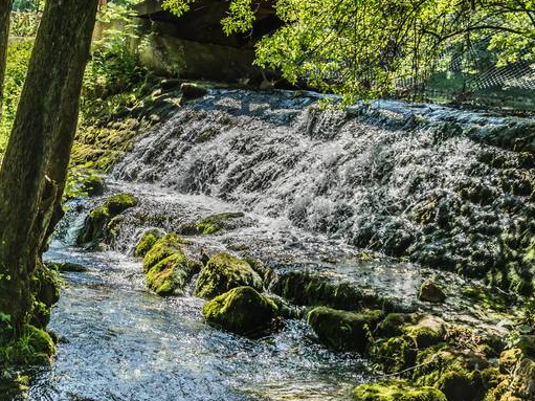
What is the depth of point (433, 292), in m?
6.543
